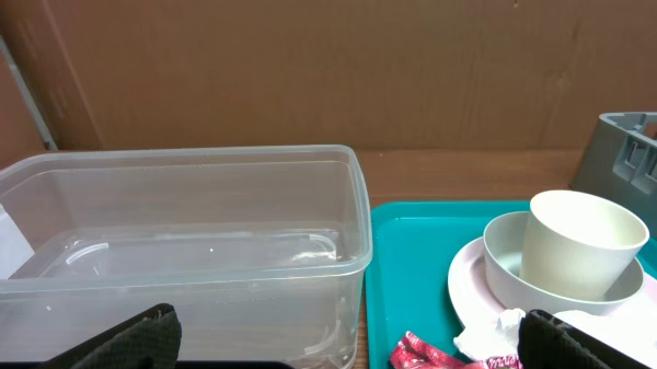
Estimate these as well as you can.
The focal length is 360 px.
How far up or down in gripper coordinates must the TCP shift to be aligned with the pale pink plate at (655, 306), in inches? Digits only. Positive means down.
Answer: 5.4
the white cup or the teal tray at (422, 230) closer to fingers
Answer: white cup
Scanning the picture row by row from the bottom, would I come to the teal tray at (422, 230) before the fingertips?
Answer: no
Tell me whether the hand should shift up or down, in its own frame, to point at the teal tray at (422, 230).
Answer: down
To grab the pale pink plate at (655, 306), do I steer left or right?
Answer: right
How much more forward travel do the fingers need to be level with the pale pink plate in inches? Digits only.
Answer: 6.0
